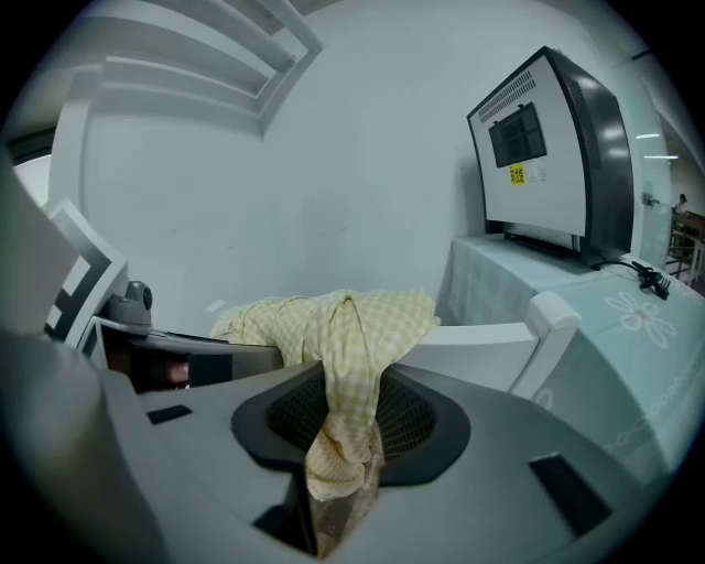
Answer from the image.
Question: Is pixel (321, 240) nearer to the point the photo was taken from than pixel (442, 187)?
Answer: no

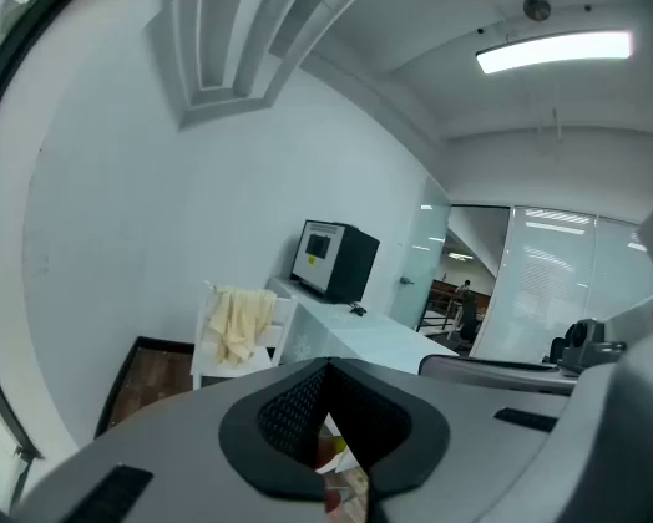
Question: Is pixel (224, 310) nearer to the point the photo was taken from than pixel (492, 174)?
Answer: yes

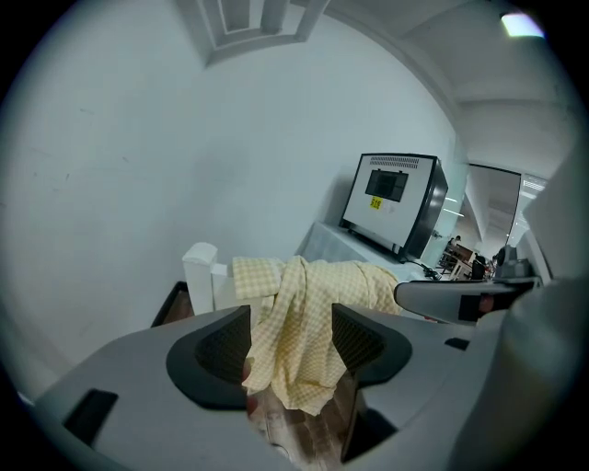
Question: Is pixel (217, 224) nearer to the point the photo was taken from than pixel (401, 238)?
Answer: no

